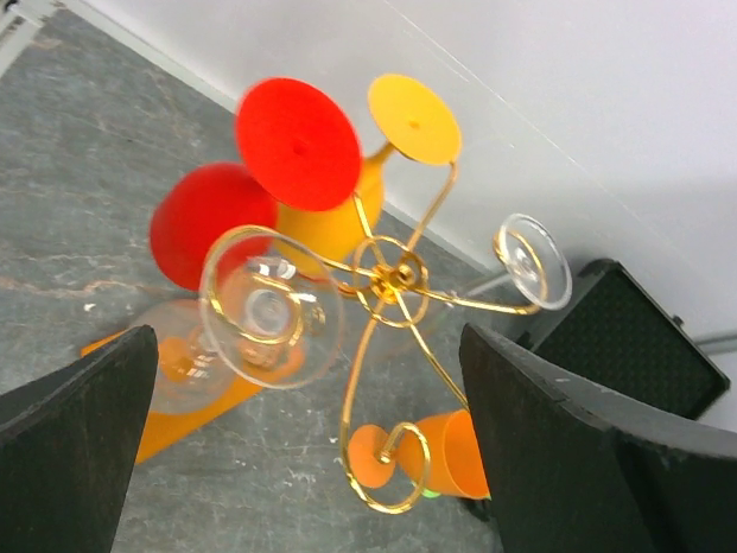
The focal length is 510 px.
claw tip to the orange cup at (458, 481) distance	43 centimeters
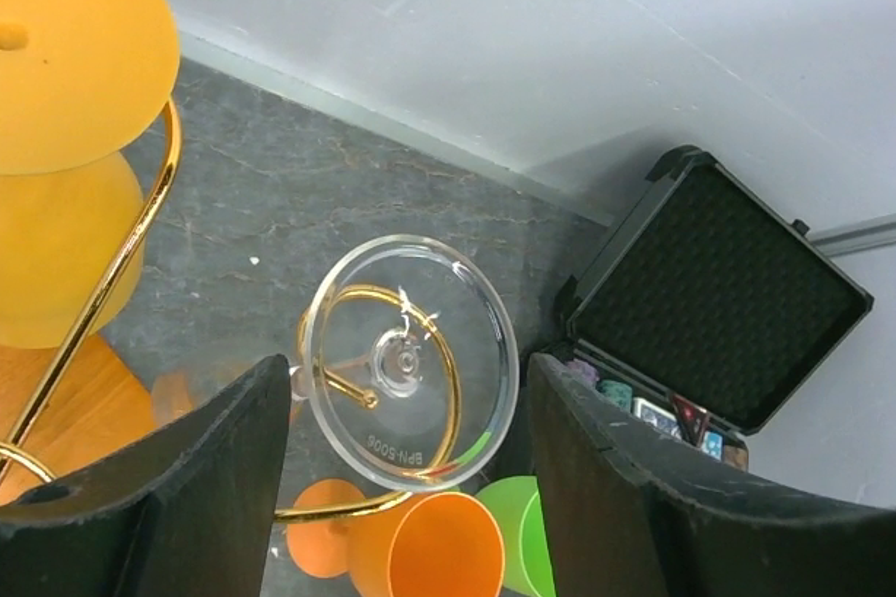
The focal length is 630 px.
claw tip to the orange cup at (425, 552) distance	31 centimeters
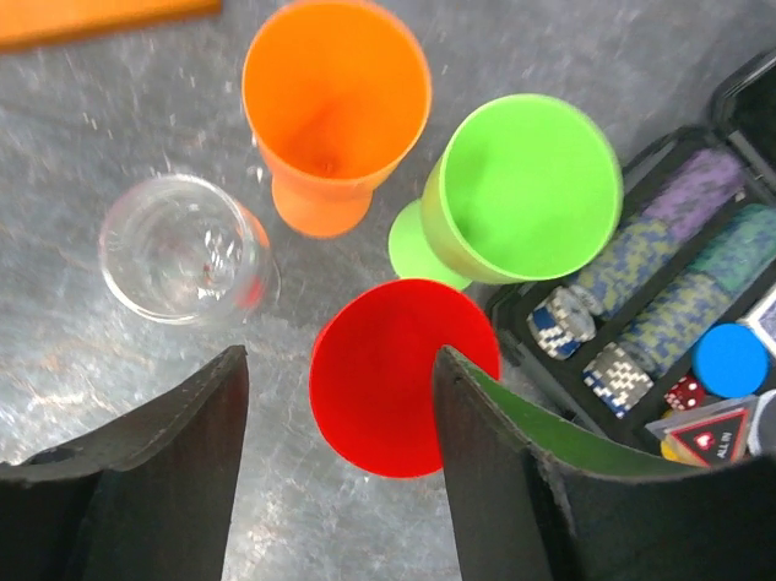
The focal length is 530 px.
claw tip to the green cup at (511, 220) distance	21 centimeters
